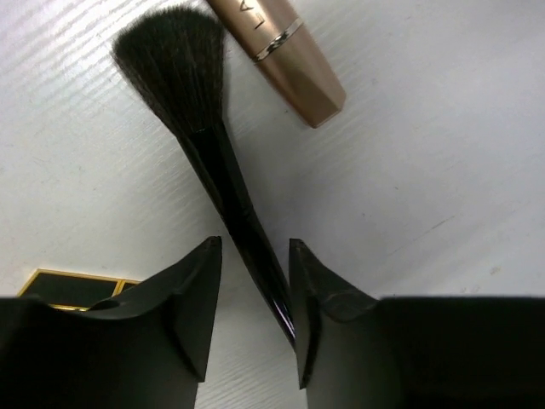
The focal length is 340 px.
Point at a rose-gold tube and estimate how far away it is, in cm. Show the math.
Pixel: (285, 64)
Edges: (257, 68), (307, 29)
Size in the image = sqrt((307 - 257)^2 + (68 - 29)^2) = 63 px
Actual size: about 2.0 cm
Distance = focal length * actual size / size in the image = 340 * 2.0 / 63 = 10.8 cm
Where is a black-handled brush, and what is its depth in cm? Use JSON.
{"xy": [223, 170], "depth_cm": 13.2}
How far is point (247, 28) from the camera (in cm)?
10.6
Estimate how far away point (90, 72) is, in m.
0.119
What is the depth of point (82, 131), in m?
0.127
